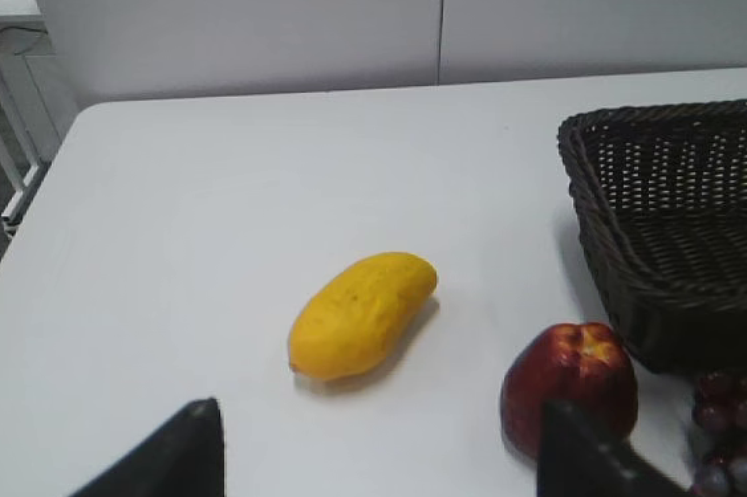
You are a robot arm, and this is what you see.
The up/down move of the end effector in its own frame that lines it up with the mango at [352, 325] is 106 mm down.
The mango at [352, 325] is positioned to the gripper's left.
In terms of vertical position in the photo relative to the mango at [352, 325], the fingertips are further down.
